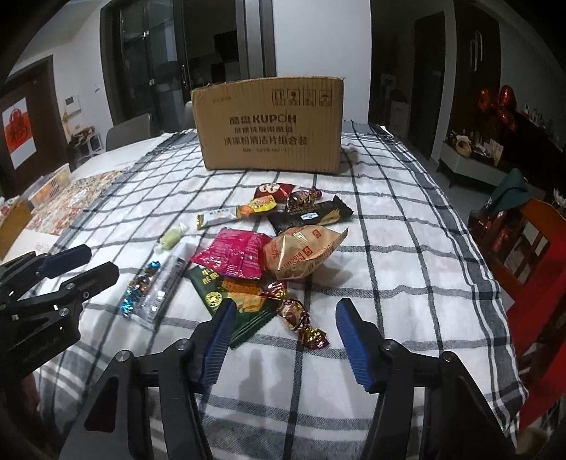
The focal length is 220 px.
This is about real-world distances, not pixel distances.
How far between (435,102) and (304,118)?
9.269 ft

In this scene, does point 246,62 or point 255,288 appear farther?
point 246,62

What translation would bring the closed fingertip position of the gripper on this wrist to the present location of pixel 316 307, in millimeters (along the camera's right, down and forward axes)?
(23, 15, 40)

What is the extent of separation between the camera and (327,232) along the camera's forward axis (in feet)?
0.565

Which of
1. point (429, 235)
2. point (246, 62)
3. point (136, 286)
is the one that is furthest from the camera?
point (246, 62)

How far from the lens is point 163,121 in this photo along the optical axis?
144.9 cm

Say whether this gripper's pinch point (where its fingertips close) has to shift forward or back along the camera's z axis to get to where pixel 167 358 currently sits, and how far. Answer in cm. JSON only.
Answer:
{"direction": "back", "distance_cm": 6.5}

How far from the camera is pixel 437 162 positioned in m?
1.992

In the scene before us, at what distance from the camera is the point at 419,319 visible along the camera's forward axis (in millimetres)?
151

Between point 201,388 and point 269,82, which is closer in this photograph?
point 201,388

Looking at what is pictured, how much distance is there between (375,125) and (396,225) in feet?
1.703

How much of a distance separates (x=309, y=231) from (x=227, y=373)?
125mm

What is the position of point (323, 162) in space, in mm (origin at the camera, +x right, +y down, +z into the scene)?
(57, -124, 312)

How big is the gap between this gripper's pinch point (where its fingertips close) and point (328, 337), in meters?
0.050

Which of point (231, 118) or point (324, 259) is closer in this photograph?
point (324, 259)

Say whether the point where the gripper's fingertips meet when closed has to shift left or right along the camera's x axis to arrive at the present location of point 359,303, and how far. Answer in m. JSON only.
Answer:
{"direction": "right", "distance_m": 0.060}

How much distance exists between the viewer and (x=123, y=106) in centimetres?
129.9

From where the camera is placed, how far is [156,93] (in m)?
1.249

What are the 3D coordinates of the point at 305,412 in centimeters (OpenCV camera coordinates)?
(1.3, 11.0, 11.1)

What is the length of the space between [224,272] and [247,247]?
0.092 feet

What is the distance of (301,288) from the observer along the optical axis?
0.184 m

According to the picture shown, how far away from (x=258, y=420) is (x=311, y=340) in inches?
2.75

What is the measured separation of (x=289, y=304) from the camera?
151mm

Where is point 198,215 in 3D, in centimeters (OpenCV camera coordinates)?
(-11.1, -3.6, 26.1)

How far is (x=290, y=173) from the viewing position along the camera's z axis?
13.25 inches

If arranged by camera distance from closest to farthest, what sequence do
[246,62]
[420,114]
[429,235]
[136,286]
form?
[136,286] → [429,235] → [246,62] → [420,114]

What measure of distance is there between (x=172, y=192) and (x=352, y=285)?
308 millimetres
